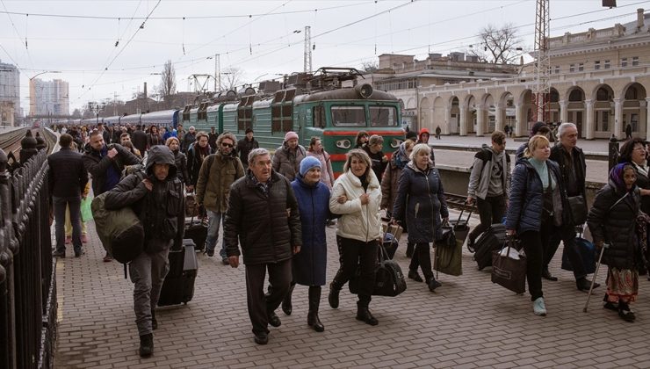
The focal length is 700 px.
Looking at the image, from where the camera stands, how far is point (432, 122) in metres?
77.8

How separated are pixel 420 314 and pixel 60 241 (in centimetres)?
569

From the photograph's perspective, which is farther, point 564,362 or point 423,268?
point 423,268

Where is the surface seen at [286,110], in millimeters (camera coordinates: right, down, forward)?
(-1187, -2306, 21719)

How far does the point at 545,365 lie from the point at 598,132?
196 ft

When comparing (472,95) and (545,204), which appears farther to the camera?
(472,95)

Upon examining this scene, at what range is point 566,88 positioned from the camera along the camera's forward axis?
60.2 meters

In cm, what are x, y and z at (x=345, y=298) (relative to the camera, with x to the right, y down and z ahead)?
(24, 131, 802)

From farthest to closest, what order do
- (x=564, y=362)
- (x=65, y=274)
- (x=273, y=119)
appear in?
(x=273, y=119) > (x=65, y=274) > (x=564, y=362)

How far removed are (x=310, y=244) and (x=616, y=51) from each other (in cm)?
6713

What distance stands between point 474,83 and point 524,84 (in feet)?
25.1

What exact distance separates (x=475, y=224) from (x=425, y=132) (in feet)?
6.47

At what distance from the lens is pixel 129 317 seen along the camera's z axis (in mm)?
7207

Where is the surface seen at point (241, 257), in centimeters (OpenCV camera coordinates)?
(-128, 112, 1069)

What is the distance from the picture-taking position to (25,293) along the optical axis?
358 centimetres

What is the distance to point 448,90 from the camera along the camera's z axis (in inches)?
2899

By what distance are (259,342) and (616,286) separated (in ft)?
12.1

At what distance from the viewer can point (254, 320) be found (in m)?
6.41

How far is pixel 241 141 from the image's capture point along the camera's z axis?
1705 cm

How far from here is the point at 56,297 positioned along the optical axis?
7301 millimetres

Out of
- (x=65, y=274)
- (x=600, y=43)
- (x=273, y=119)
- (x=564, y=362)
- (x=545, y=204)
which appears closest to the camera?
(x=564, y=362)

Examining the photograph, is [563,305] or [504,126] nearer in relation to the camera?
[563,305]

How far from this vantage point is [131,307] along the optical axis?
7.58 metres
